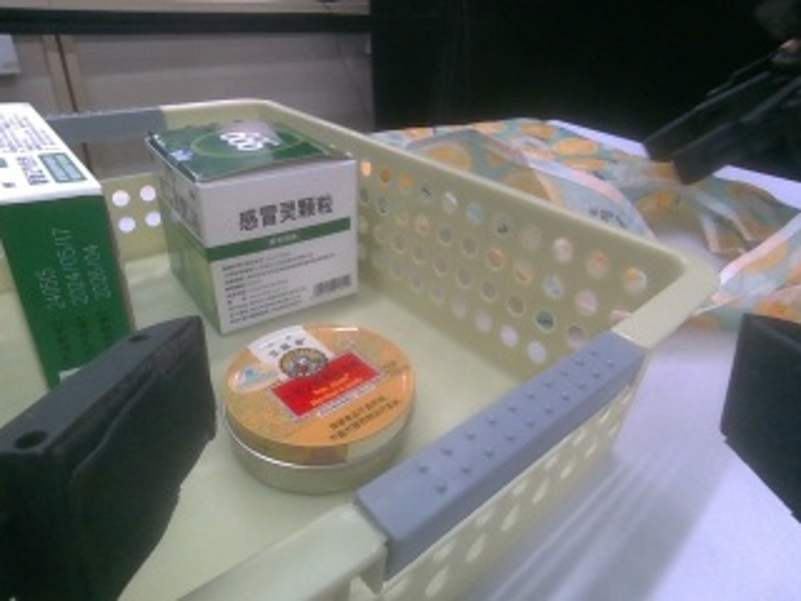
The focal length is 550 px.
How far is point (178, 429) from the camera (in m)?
0.082
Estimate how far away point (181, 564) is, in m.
0.162
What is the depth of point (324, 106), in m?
1.777
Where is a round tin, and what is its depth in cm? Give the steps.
Location: (319, 381)
Endpoints: (226, 409), (411, 409)
Apparent size = 411 - 226 = 185 px
True size ≈ 6.5 cm
Distance from the camera = focal length · true size / apparent size = 550 · 6.5 / 185 = 19.3 cm
